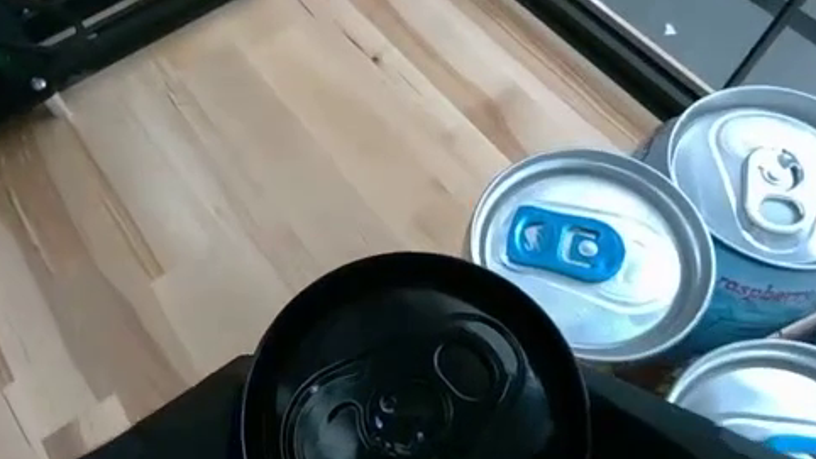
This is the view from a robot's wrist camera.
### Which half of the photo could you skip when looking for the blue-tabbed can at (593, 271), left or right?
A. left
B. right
A. left

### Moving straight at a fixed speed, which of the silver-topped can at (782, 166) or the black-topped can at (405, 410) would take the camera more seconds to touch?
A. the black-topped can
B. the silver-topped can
B. the silver-topped can

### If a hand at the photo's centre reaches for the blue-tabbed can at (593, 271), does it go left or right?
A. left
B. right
B. right

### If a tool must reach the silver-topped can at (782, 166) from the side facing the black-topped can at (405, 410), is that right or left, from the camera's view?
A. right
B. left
B. left

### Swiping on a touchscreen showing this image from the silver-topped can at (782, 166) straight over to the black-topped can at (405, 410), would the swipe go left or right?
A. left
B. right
A. left

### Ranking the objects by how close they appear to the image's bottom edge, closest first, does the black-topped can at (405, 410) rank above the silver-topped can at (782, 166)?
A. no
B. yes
B. yes

